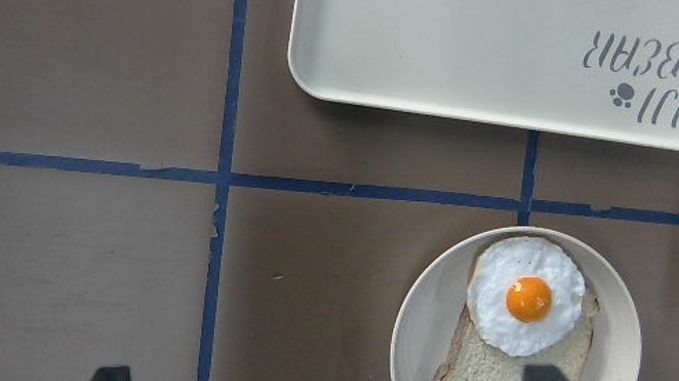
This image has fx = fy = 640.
is the fried egg seen at (526, 287) over 60 millimetres wide
Reply YES or NO.
Answer: YES.
What distance is the fried egg seen at (526, 287) from the camera at? Roughly is fine. Write numbers in words.
Answer: Four hundred seventy-nine millimetres.
